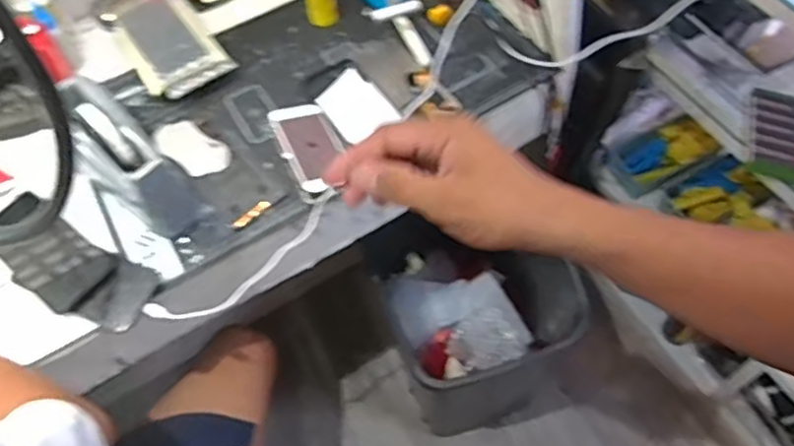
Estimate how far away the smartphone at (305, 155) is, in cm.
83.1
